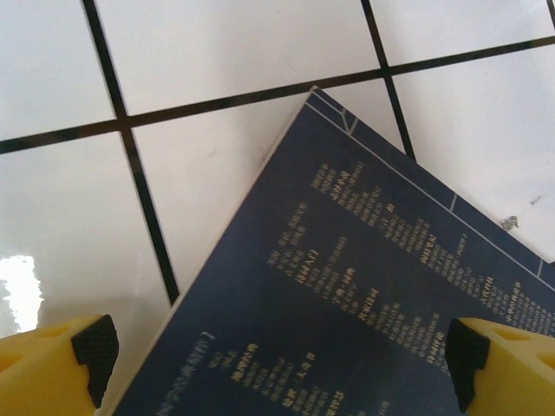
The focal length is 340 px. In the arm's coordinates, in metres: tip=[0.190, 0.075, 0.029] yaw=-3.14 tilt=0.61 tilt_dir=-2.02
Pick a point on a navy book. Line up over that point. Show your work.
Navy book: pixel (364, 295)
Going straight down, the gripper lands at: (275, 329)
Offset right in the image ~ 0.030 m
Offset up in the image ~ 0.008 m
Image right, in the arm's axes = (cos(yaw), sin(yaw)) = (cos(-3.14), sin(-3.14)) = (-1.000, -0.002)
Image up, in the arm's axes = (-sin(yaw), cos(yaw)) = (0.002, -1.000)
Move = offset right * image right + offset up * image up = 0.030 * (-1.000, -0.002) + 0.008 * (0.002, -1.000) = (-0.030, -0.008) m
Target = tip + move = (0.190, 0.075) + (-0.030, -0.008) = (0.160, 0.067) m
Distance to move = sqrt((-0.030)**2 + (-0.008)**2) = 0.031 m
Lined up to begin with (within 0.02 m)? 0.031 >= 0.02, so no
